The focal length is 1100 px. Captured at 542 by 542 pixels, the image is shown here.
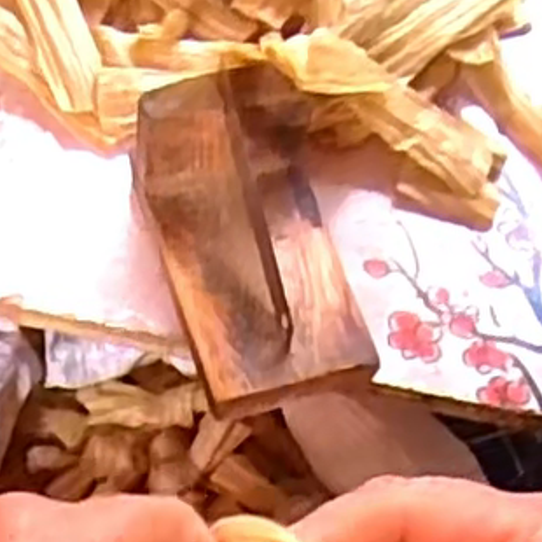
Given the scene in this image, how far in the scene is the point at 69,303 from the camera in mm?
397

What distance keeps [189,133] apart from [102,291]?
0.215ft

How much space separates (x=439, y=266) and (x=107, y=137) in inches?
5.44

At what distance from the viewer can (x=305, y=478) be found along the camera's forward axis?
48.4 centimetres

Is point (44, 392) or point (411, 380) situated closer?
point (411, 380)

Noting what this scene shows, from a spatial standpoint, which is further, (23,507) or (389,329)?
(389,329)

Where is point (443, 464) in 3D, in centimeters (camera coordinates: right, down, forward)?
(7.3, 8.2, 46.0)

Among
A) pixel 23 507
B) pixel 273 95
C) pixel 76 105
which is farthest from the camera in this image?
pixel 76 105

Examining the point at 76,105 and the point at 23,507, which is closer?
the point at 23,507

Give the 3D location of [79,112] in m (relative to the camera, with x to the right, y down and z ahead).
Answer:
(-0.074, -0.061, 0.430)

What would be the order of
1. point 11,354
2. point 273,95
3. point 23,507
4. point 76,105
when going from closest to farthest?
point 23,507, point 273,95, point 76,105, point 11,354

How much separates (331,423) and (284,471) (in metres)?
0.04

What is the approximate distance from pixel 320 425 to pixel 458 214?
0.353ft

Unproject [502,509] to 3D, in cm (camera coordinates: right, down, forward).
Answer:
(5.1, 5.3, 24.1)

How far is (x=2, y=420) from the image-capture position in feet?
1.57

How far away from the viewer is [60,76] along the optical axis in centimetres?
43.2

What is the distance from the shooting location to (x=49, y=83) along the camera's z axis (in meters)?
0.43

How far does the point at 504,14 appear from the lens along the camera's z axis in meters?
0.46

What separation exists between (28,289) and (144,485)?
0.383 feet

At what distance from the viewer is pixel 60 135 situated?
43.2 centimetres

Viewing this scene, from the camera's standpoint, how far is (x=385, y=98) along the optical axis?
1.426ft

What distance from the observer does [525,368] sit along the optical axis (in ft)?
1.33

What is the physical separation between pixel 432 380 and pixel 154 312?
10.4cm
